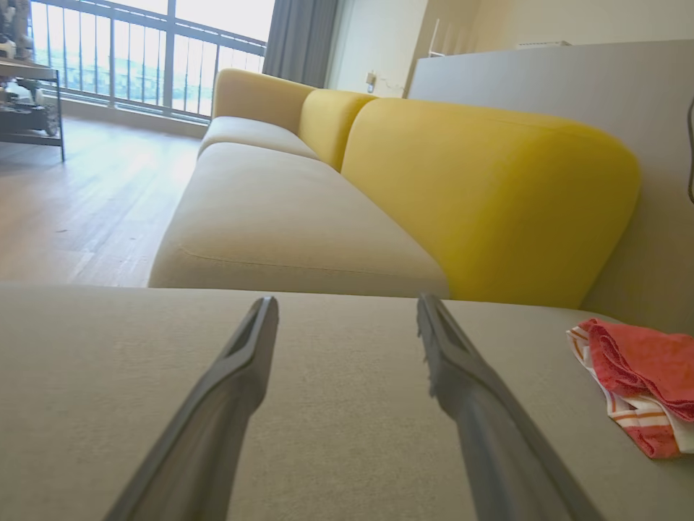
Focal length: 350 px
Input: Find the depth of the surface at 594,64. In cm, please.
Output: 86.6 centimeters
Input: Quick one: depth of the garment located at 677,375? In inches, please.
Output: 13.6 inches
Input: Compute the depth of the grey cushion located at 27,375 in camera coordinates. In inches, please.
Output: 9.6 inches
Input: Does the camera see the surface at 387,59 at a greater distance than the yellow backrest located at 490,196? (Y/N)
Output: Y
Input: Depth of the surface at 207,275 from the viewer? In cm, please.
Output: 56.8 centimeters
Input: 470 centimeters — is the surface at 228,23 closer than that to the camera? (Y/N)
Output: Y
